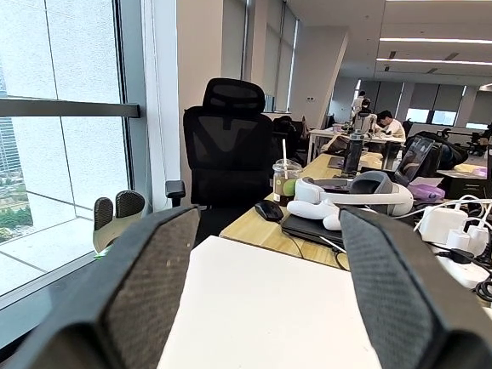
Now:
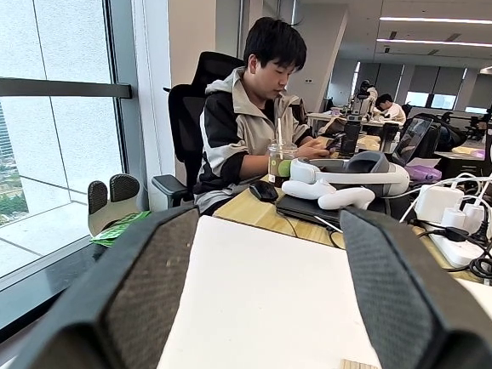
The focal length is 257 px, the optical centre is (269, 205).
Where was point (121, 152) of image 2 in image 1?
[127, 169]
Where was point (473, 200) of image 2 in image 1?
[477, 222]
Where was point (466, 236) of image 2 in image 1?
[472, 259]
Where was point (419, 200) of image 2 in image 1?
[423, 221]
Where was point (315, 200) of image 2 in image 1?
[320, 220]
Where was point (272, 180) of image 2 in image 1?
[277, 199]
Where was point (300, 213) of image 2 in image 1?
[305, 234]
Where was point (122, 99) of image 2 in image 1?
[130, 118]
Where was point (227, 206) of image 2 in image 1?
[233, 225]
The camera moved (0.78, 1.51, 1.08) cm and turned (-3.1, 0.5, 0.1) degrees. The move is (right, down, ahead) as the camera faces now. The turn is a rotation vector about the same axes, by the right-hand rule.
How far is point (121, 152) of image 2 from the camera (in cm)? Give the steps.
Same point in image 1: (127, 169)
Lens distortion: small
Corrected for the turn = (127, 169) rotated by (3.1, -0.5, -0.1) degrees = (123, 155)
Shift in y = 155 - 152 = 3 px, too small to triangulate
Estimated depth ~ 162.8 cm
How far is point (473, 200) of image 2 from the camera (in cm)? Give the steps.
Same point in image 1: (477, 222)
Lens distortion: small
Corrected for the turn = (477, 222) rotated by (3.1, -0.5, -0.1) degrees = (473, 208)
Shift in y = 208 - 200 = 8 px, too small to triangulate
Estimated depth ~ 53.5 cm
